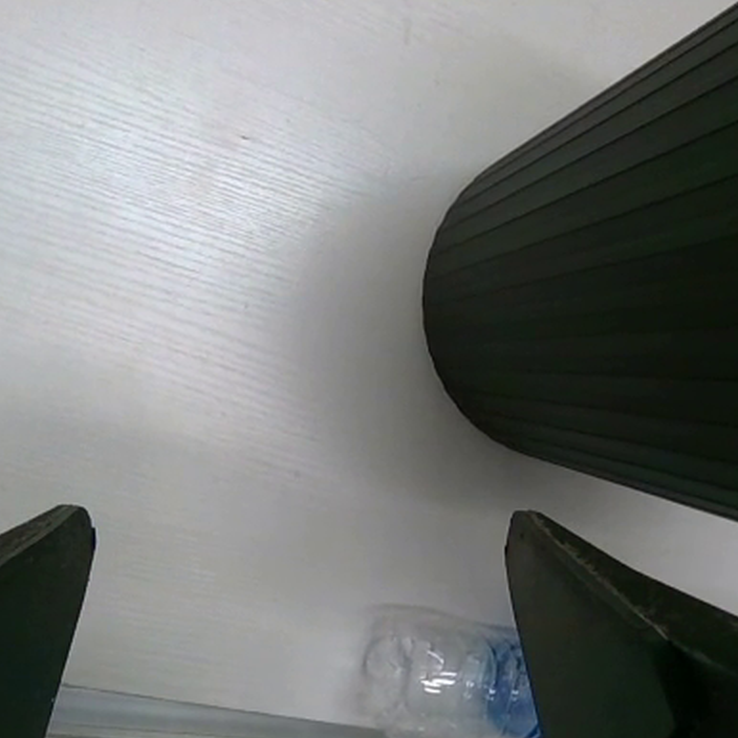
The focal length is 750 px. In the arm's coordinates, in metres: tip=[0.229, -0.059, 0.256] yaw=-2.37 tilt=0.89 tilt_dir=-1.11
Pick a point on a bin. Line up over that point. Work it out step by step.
Bin: pixel (643, 337)
Going straight down, the gripper lands at: (144, 448)
Gap right in the image ≈ 0.137 m
Gap up in the image ≈ 0.045 m
Image right, in the arm's axes = (cos(yaw), sin(yaw)) = (cos(-2.37), sin(-2.37)) = (-0.717, -0.697)
Image up, in the arm's axes = (-sin(yaw), cos(yaw)) = (0.697, -0.717)
Move = gap right × image right + gap up × image up = 0.137 × (-0.717, -0.697) + 0.045 × (0.697, -0.717) = (-0.067, -0.128) m
New position = tip + move = (0.229, -0.059) + (-0.067, -0.128) = (0.162, -0.187) m
Length of the move = √((-0.067)² + (-0.128)²) = 0.144 m
Lined up to begin with (within 0.02 m)? 0.144 ≥ 0.02, so no
